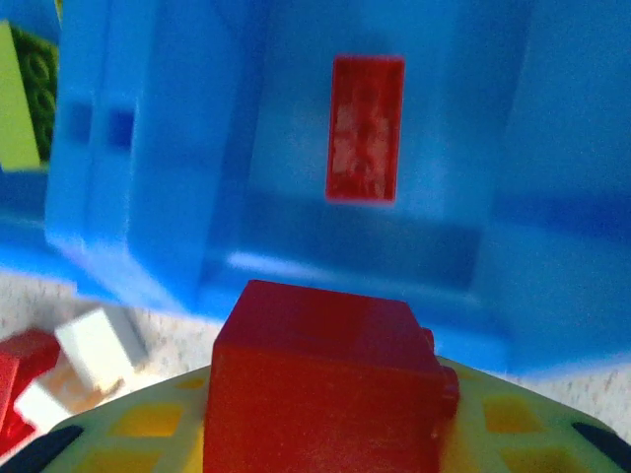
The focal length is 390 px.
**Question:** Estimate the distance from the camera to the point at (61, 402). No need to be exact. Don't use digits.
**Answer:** Nineteen centimetres

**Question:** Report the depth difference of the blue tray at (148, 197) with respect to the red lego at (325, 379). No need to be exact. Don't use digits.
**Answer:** Four centimetres

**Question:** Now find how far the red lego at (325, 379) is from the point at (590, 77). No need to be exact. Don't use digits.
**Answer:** Fifteen centimetres

